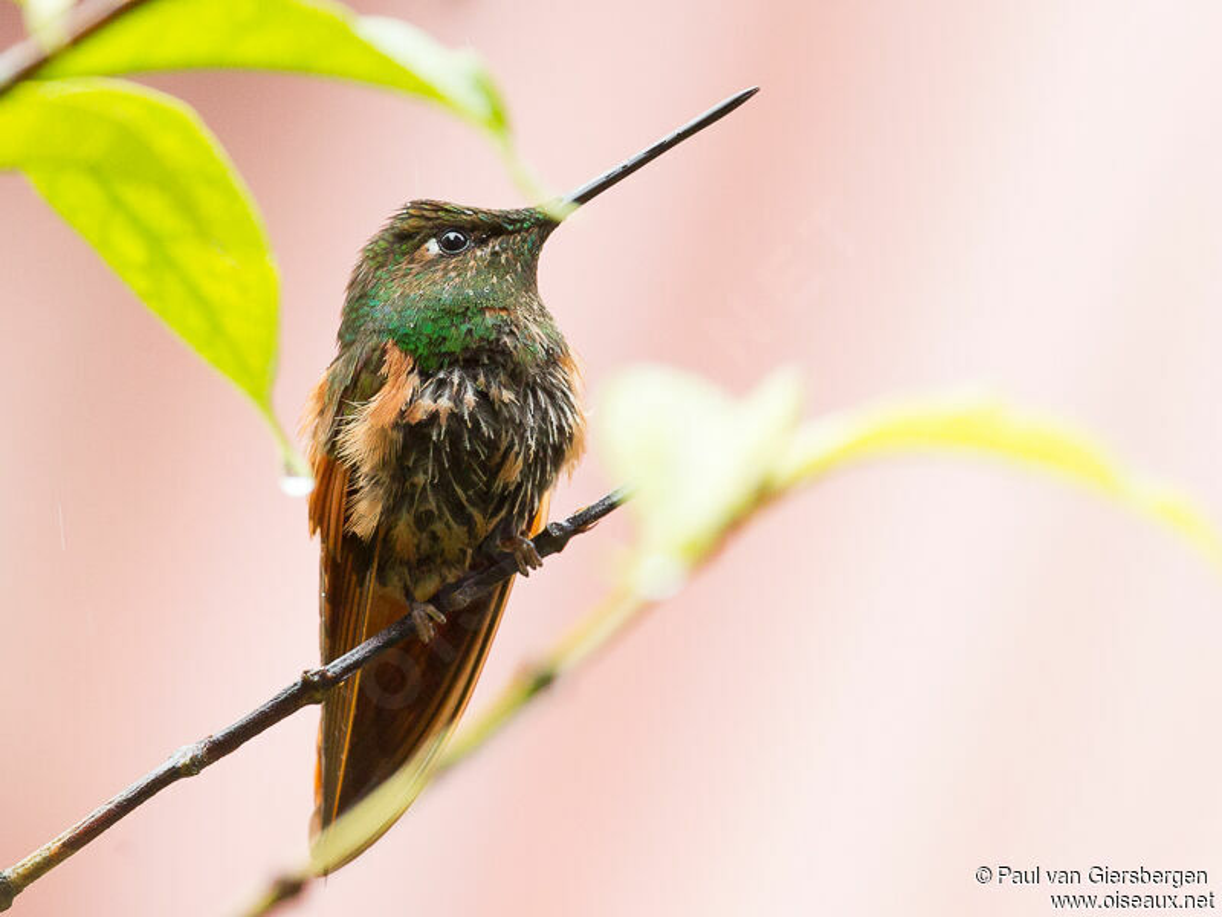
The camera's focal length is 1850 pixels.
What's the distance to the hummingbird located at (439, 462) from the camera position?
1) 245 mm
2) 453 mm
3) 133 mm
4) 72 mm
1

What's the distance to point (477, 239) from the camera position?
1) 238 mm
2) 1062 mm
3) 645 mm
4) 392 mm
1

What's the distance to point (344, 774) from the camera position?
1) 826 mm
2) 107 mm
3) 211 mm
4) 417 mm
3

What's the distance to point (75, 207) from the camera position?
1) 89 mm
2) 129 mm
2

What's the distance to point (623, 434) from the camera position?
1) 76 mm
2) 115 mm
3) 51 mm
2

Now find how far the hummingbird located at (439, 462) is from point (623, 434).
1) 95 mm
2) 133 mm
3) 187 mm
2

